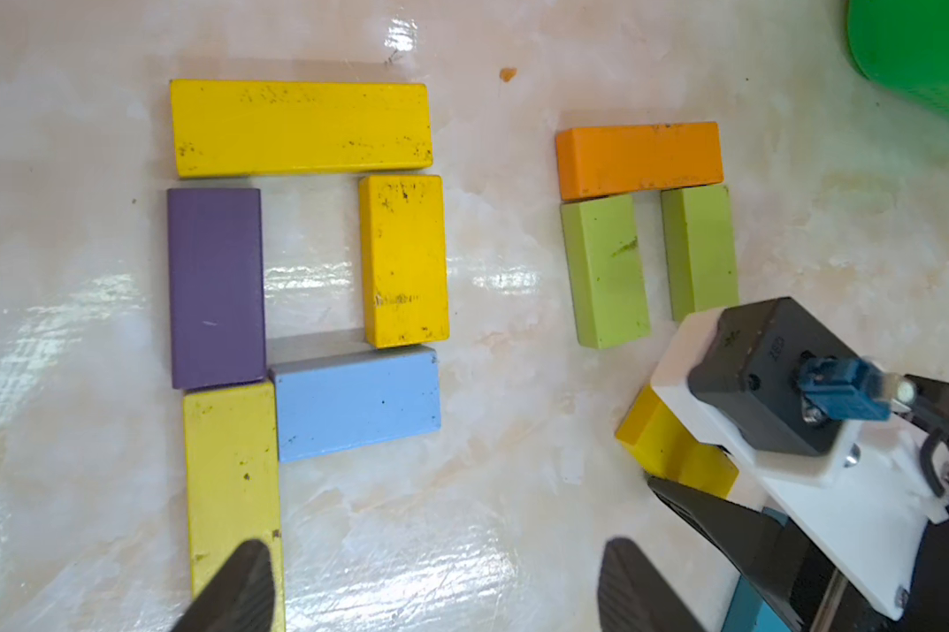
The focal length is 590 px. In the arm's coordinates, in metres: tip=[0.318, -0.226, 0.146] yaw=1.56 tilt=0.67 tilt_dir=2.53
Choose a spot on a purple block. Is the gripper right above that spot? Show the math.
Purple block: at (213, 217)
Going straight down, the gripper lands at: (300, 414)
Offset right in the picture ≈ -0.029 m
Offset up in the picture ≈ 0.063 m
Picture right, in the arm's axes = (cos(yaw), sin(yaw)) = (cos(1.56), sin(1.56)) = (0.011, 1.000)
Picture up, in the arm's axes = (-sin(yaw), cos(yaw)) = (-1.000, 0.011)
Move = offset right * picture right + offset up * picture up = -0.029 * (0.011, 1.000) + 0.063 * (-1.000, 0.011) = (-0.063, -0.028) m
Target = tip + move = (0.318, -0.226) + (-0.063, -0.028) = (0.255, -0.254) m
Length of the move = sqrt((-0.063)^2 + (-0.028)^2) = 0.069 m
Lined up (within 0.02 m)? 0.069 >= 0.02, so no
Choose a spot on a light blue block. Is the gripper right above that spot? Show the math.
Light blue block: at (366, 398)
Going straight down, the gripper lands at: (300, 414)
Offset right in the picture ≈ 0.023 m
Offset up in the picture ≈ 0.003 m
Picture right, in the arm's axes = (cos(yaw), sin(yaw)) = (cos(1.56), sin(1.56)) = (0.011, 1.000)
Picture up, in the arm's axes = (-sin(yaw), cos(yaw)) = (-1.000, 0.011)
Move = offset right * picture right + offset up * picture up = 0.023 * (0.011, 1.000) + 0.003 * (-1.000, 0.011) = (-0.003, 0.023) m
Target = tip + move = (0.318, -0.226) + (-0.003, 0.023) = (0.315, -0.203) m
Length of the move = sqrt((-0.003)^2 + 0.023^2) = 0.023 m
Lined up (within 0.02 m)? 0.023 >= 0.02, so no
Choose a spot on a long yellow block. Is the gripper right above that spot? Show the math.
Long yellow block: at (248, 128)
Going straight down, the gripper lands at: (300, 414)
Offset right in the picture ≈ -0.019 m
Offset up in the picture ≈ 0.091 m
Picture right, in the arm's axes = (cos(yaw), sin(yaw)) = (cos(1.56), sin(1.56)) = (0.011, 1.000)
Picture up, in the arm's axes = (-sin(yaw), cos(yaw)) = (-1.000, 0.011)
Move = offset right * picture right + offset up * picture up = -0.019 * (0.011, 1.000) + 0.091 * (-1.000, 0.011) = (-0.091, -0.018) m
Target = tip + move = (0.318, -0.226) + (-0.091, -0.018) = (0.227, -0.244) m
Length of the move = sqrt((-0.091)^2 + (-0.018)^2) = 0.093 m
Lined up (within 0.02 m)? 0.093 >= 0.02, so no
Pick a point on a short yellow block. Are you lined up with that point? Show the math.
Short yellow block: at (401, 202)
Going straight down, the gripper lands at: (300, 414)
Offset right in the picture ≈ 0.036 m
Offset up in the picture ≈ 0.069 m
Picture right, in the arm's axes = (cos(yaw), sin(yaw)) = (cos(1.56), sin(1.56)) = (0.011, 1.000)
Picture up, in the arm's axes = (-sin(yaw), cos(yaw)) = (-1.000, 0.011)
Move = offset right * picture right + offset up * picture up = 0.036 * (0.011, 1.000) + 0.069 * (-1.000, 0.011) = (-0.069, 0.037) m
Target = tip + move = (0.318, -0.226) + (-0.069, 0.037) = (0.249, -0.189) m
Length of the move = sqrt((-0.069)^2 + 0.037^2) = 0.078 m
Lined up (within 0.02 m)? 0.078 >= 0.02, so no
